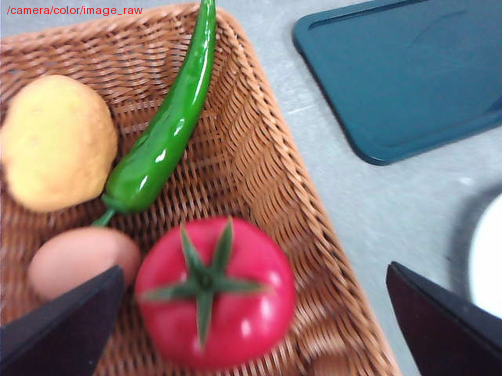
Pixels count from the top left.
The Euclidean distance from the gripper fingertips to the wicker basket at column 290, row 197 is 9.6 cm.
